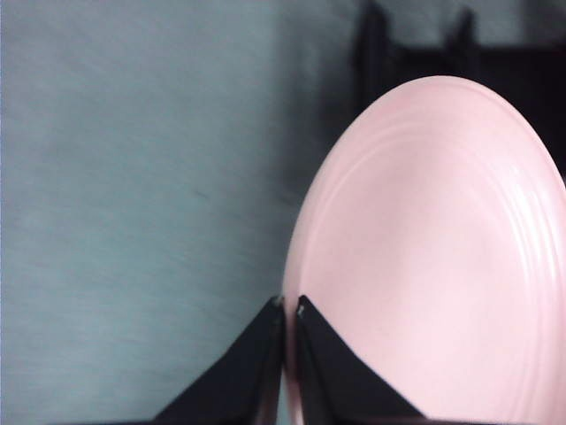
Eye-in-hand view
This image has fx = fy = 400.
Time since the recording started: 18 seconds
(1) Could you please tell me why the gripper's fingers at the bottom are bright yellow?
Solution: Actually, the gripper's fingers at the bottom are black, not bright yellow.
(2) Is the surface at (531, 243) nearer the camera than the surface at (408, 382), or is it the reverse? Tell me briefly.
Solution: The surface at (408, 382) is nearer the lens.
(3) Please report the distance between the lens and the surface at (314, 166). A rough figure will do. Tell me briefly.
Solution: The depth is 14 in.
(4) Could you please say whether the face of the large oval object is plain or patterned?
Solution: Its face looks plain, with no printed pattern.
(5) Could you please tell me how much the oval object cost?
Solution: I'm sorry, but the photo doesn't show what it cost.
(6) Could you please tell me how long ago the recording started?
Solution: The recording started 18 seconds ago.
